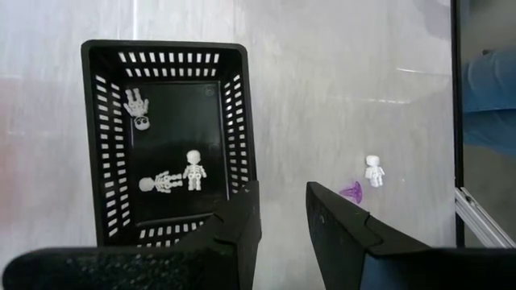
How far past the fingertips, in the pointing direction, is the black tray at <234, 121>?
About 4.7 in.
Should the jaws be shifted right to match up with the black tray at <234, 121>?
nope
